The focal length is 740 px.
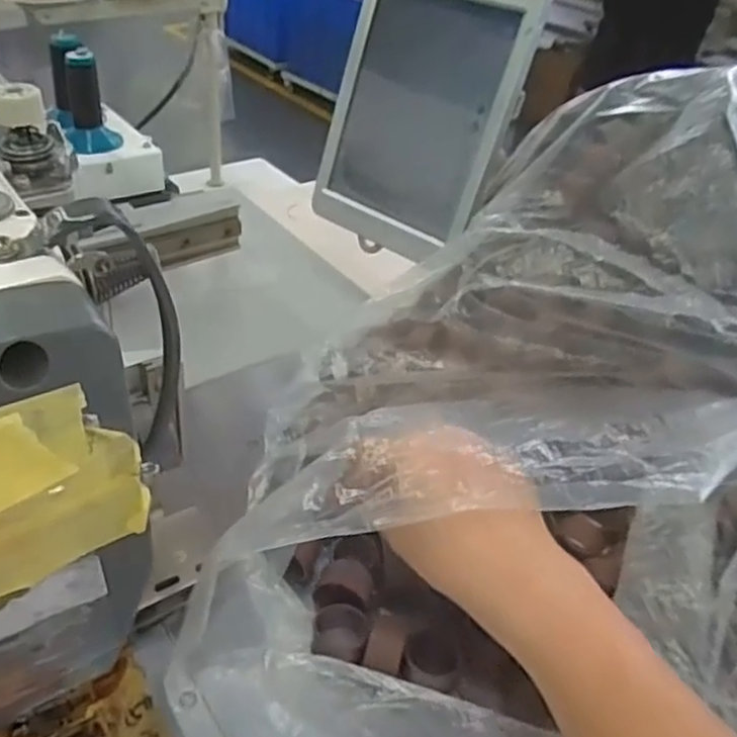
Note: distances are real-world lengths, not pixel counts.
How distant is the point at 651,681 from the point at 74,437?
24.5cm

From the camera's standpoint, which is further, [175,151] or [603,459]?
[175,151]

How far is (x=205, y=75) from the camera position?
0.995 m

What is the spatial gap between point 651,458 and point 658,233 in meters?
0.187

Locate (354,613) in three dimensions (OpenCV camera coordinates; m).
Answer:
(-0.008, 0.131, 0.396)

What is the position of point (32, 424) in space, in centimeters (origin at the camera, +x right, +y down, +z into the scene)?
(-8.6, 1.4, 18.2)

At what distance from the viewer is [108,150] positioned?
0.776m

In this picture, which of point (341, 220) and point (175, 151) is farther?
point (175, 151)

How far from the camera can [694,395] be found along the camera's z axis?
44.4cm

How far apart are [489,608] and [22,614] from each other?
0.613 feet

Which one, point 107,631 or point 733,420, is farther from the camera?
point 733,420

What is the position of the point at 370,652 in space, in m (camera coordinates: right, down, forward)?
(0.000, 0.144, 0.377)

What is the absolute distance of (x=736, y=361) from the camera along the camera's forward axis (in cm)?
39.8

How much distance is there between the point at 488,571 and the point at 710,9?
8.992 ft

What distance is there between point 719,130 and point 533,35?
13.4 cm

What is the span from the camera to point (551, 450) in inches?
13.82

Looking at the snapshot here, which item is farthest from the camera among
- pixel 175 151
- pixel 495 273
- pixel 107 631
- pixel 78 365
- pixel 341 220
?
pixel 175 151

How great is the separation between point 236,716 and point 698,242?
1.223ft

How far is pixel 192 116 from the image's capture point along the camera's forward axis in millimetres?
1037

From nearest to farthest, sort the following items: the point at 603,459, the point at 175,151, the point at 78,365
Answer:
the point at 78,365
the point at 603,459
the point at 175,151

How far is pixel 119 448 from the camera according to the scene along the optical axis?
0.663ft

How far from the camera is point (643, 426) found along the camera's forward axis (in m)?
0.384

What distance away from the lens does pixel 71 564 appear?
0.692 feet
